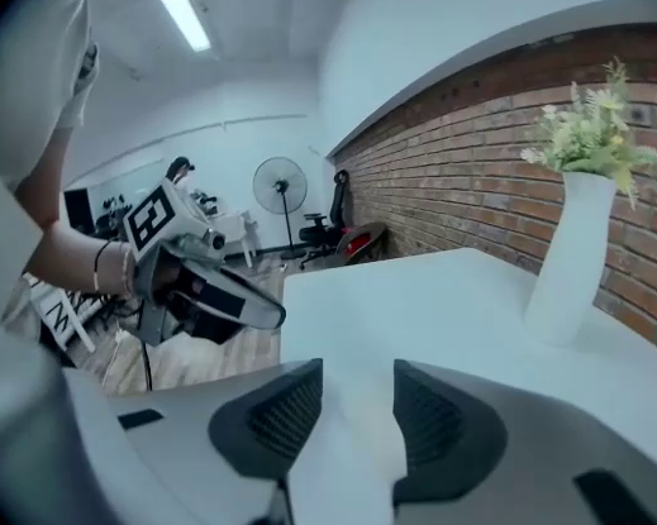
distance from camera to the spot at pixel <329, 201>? 296.4cm
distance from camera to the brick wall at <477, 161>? 55.3cm
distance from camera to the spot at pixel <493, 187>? 51.5cm
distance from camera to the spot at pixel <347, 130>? 153.0cm
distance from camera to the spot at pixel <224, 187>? 273.0cm
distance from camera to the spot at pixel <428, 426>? 6.1cm
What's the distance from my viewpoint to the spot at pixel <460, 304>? 28.8cm
